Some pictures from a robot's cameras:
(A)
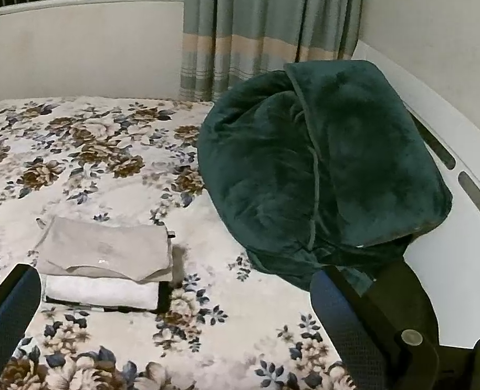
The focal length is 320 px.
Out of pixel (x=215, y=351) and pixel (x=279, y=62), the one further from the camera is pixel (x=279, y=62).
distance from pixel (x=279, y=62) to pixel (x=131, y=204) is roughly 99cm
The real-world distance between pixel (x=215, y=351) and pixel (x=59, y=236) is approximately 44cm.
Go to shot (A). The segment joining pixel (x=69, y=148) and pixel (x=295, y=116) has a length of 80cm.
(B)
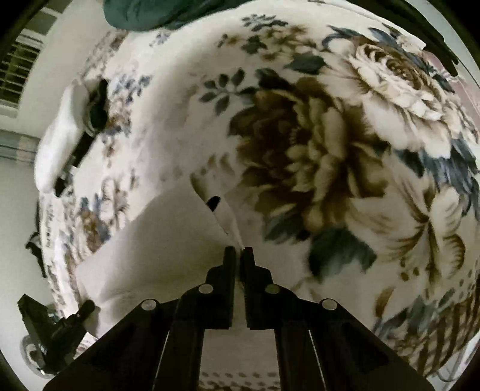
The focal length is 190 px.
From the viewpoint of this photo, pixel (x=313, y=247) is 15cm away.
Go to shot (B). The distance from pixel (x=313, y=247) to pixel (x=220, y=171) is 11cm.
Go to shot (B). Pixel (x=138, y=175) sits 22cm from the camera.
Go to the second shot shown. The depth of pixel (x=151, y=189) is 21cm.
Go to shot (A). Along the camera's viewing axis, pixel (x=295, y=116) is 93cm out.
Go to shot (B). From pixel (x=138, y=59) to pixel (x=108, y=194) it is 32cm.
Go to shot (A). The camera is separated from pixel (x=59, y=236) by 65cm.
